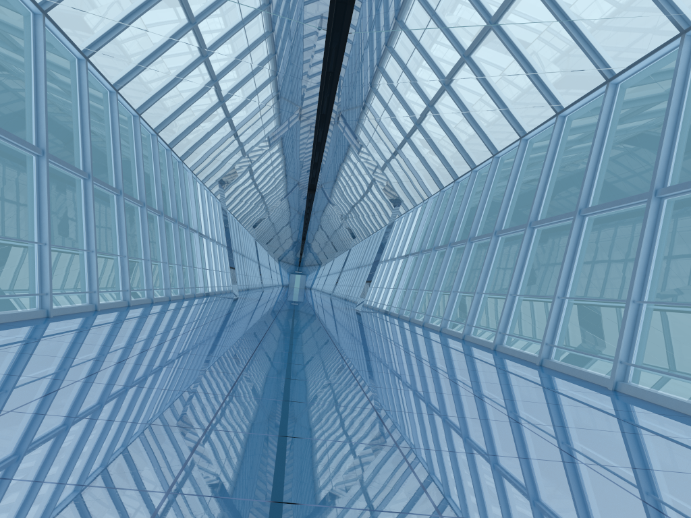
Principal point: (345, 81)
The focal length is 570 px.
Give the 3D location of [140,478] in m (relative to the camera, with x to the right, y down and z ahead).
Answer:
(-0.79, 1.52, 2.19)

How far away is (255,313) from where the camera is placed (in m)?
13.2

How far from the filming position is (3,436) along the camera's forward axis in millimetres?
2522

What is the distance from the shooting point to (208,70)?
9497 millimetres

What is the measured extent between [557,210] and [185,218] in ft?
69.2

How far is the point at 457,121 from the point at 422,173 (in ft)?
19.5

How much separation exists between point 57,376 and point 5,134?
448 centimetres

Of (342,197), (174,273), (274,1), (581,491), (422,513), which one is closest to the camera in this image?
(422,513)

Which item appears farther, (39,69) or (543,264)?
(543,264)

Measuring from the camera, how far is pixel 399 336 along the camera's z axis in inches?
424

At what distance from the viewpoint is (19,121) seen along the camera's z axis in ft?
107

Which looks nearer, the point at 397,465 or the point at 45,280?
the point at 397,465

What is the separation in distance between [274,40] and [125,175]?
2417 cm

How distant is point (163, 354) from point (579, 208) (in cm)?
643

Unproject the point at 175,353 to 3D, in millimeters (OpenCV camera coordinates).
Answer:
(-1673, 2682, 5630)

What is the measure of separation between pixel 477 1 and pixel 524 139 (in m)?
8.04

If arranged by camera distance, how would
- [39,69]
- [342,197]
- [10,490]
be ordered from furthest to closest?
[342,197], [39,69], [10,490]

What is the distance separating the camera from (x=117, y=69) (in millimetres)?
11225

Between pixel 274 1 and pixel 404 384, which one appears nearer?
pixel 404 384

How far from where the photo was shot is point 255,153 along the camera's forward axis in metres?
15.0

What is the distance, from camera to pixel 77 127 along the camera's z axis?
102 feet

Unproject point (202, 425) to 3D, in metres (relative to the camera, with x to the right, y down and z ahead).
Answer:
(-0.76, 1.84, 3.05)

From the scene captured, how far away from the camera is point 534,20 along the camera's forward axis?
6.87m
